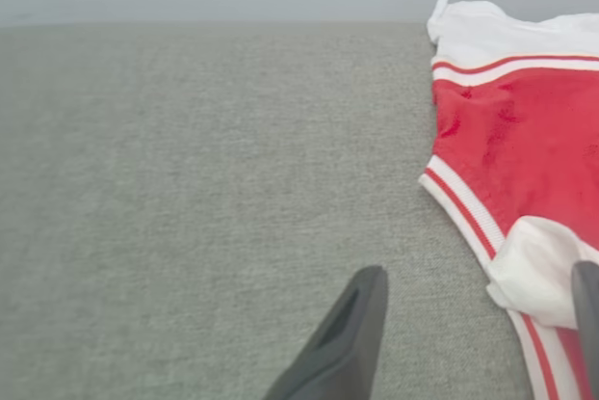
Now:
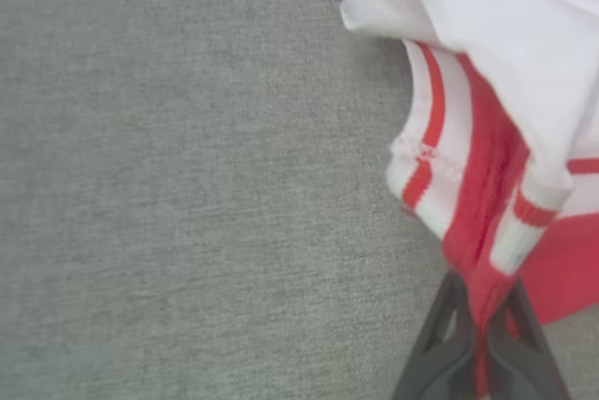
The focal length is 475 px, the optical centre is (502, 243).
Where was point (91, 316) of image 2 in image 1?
out of view
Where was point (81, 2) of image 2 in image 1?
[159, 283]
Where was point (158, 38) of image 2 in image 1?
[249, 332]
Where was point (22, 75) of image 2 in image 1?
[87, 388]
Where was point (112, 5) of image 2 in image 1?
[195, 287]
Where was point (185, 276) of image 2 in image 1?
out of view
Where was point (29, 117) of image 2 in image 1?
out of view
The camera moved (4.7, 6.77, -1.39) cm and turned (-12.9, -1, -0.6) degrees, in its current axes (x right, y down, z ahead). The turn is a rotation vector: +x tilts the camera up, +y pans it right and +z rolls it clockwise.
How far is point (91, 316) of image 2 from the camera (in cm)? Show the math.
Same point in image 1: out of view, so can't triangulate
Depth by eye ≈ 12.8 cm
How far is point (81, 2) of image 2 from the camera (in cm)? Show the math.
Same point in image 1: (159, 283)
Lens distortion: too large to triangulate
Depth by eye ≈ 17.1 cm
